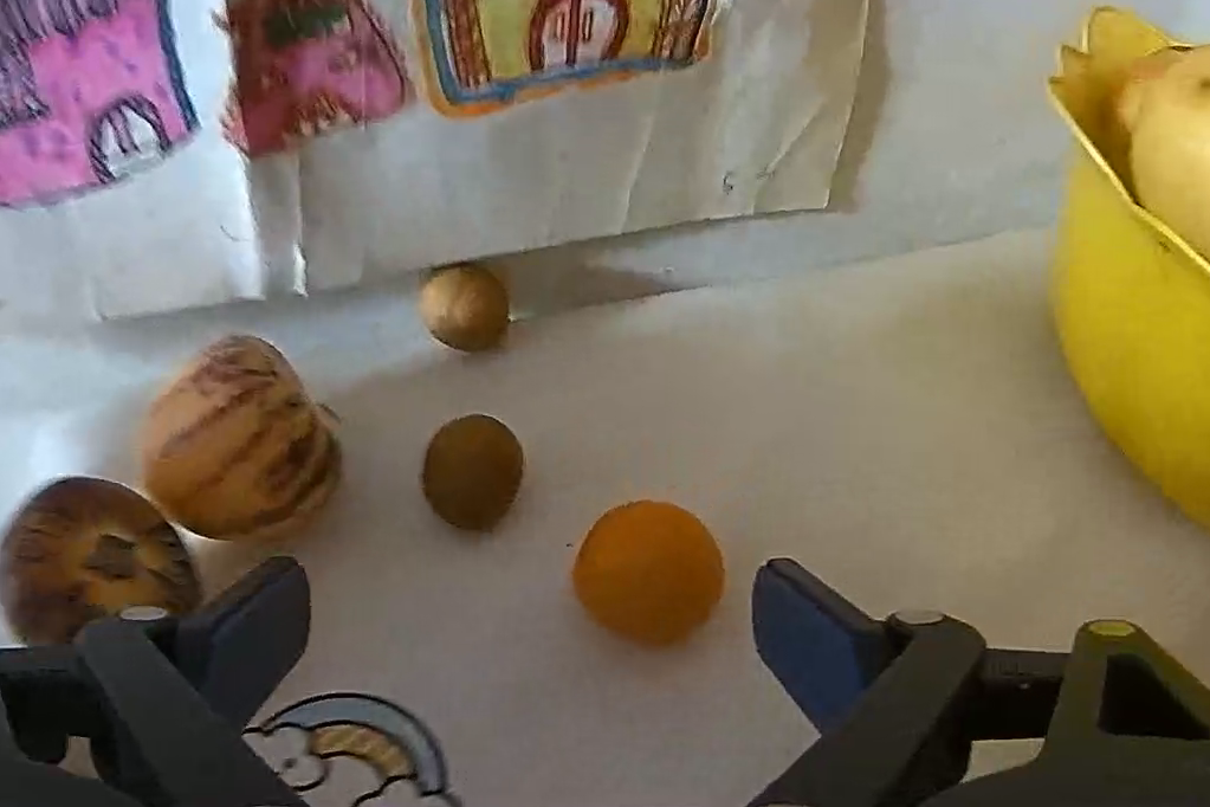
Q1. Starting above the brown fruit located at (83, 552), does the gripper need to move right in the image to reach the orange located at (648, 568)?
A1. Yes.

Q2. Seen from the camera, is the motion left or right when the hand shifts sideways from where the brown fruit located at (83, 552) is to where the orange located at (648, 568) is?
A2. Right.

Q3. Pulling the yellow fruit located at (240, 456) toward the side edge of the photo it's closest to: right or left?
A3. Left.

